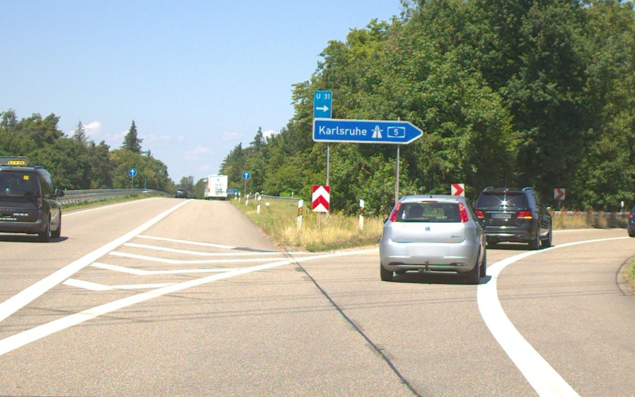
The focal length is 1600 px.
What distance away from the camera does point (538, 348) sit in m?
15.7

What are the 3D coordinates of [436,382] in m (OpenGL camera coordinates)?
(0.95, -1.46, -12.73)

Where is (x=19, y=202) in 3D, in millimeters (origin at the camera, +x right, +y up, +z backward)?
(-6750, -75, -36317)

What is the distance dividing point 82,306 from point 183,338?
3.85 metres

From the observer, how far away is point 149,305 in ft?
64.8

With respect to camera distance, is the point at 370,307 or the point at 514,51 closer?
the point at 370,307

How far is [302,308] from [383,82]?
48.4 m

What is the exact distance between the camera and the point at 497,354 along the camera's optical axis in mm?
15066

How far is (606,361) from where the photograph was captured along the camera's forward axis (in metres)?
14.7

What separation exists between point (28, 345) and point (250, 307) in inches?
219

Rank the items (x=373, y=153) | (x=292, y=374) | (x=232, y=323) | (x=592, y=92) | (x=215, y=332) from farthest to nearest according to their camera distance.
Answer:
(x=592, y=92) > (x=373, y=153) > (x=232, y=323) > (x=215, y=332) > (x=292, y=374)

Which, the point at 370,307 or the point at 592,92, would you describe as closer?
the point at 370,307

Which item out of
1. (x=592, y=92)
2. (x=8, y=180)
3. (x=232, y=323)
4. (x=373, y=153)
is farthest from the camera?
(x=592, y=92)

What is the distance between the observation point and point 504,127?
220 feet

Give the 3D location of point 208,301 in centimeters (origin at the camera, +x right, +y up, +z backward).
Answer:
(-142, -133, -2082)

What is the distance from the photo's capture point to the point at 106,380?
12.5 metres

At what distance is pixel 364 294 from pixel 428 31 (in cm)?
5369

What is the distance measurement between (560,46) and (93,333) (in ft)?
191

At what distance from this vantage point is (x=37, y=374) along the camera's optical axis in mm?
12789

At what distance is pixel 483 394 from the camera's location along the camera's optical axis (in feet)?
39.5

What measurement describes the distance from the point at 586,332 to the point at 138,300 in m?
5.95

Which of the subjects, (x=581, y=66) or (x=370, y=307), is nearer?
(x=370, y=307)

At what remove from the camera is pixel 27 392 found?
11691mm
